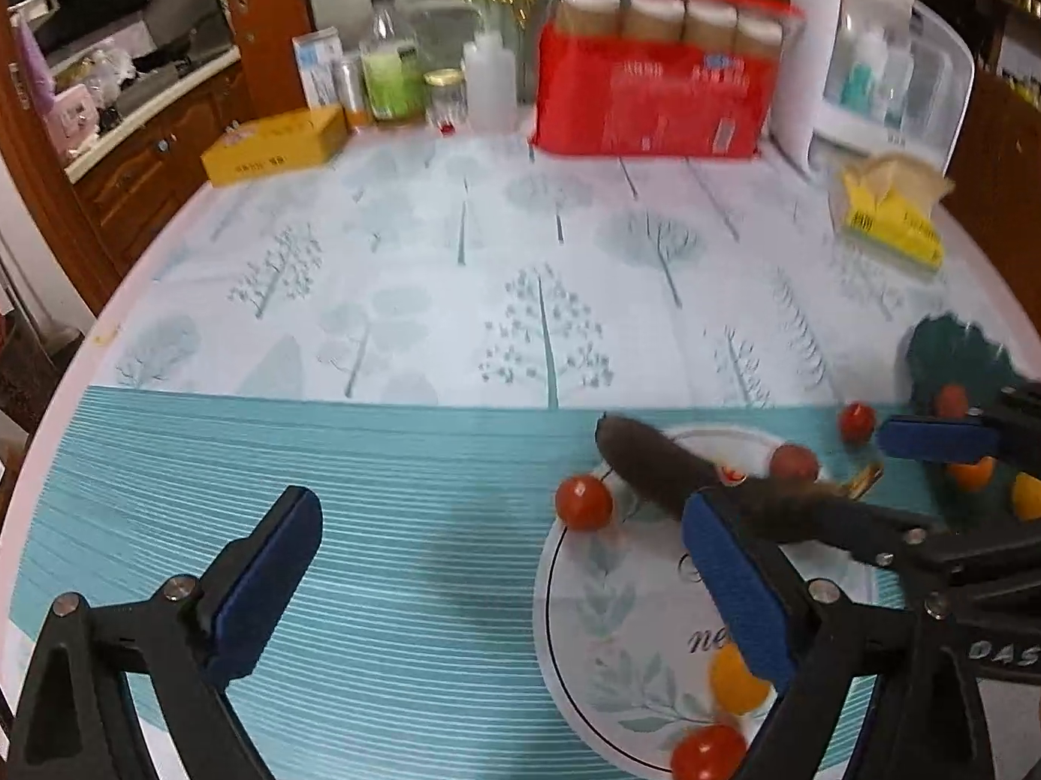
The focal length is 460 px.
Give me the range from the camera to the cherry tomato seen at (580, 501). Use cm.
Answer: 20.7 centimeters.
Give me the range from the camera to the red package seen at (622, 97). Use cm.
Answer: 39.6 centimeters.
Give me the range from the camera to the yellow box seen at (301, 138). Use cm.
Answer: 46.2 centimeters.
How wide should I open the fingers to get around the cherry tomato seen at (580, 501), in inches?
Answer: 1.1 inches.
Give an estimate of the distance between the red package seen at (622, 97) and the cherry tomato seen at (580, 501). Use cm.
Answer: 39.0 centimeters.
